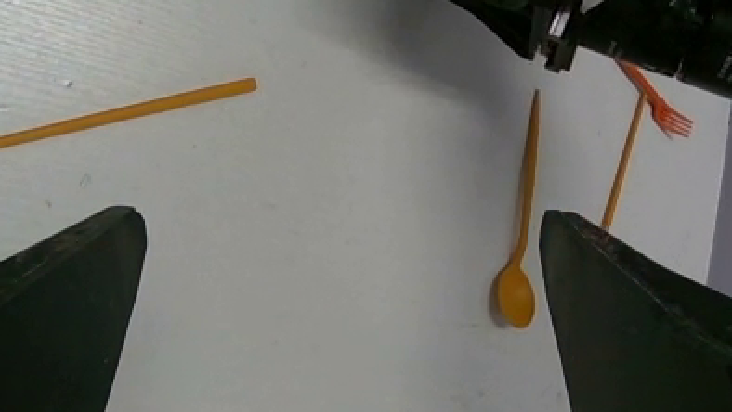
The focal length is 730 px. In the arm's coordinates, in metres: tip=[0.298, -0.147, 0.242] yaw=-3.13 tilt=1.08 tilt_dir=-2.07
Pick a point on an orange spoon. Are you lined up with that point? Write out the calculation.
Orange spoon: at (513, 286)
Where the gripper would land if it went straight down: (3, 180)
Gap right in the image ≈ 0.341 m
Gap up in the image ≈ -0.089 m
Image right, in the arm's axes = (cos(yaw), sin(yaw)) = (cos(-3.13), sin(-3.13)) = (-1.000, -0.012)
Image up, in the arm's axes = (-sin(yaw), cos(yaw)) = (0.012, -1.000)
Move = gap right × image right + gap up × image up = 0.341 × (-1.000, -0.012) + (-0.089) × (0.012, -1.000) = (-0.342, 0.085) m
Target = tip + move = (0.298, -0.147) + (-0.342, 0.085) = (-0.044, -0.062) m
Distance to move = √((-0.342)² + 0.085²) = 0.352 m
Lined up (within 0.02 m)? 0.352 ≥ 0.02, so no
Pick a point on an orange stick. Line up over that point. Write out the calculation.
Orange stick: at (244, 86)
Where the gripper would land if it went straight down: (3, 180)
Gap right in the image ≈ 0.119 m
Gap up in the image ≈ 0.047 m
Image right, in the arm's axes = (cos(yaw), sin(yaw)) = (cos(-3.13), sin(-3.13)) = (-1.000, -0.012)
Image up, in the arm's axes = (-sin(yaw), cos(yaw)) = (0.012, -1.000)
Move = gap right × image right + gap up × image up = 0.119 × (-1.000, -0.012) + 0.047 × (0.012, -1.000) = (-0.118, -0.048) m
Target = tip + move = (0.298, -0.147) + (-0.118, -0.048) = (0.180, -0.195) m
Distance to move = √((-0.118)² + (-0.048)²) = 0.127 m
Already lined up (within 0.02 m)? 0.127 ≥ 0.02, so no
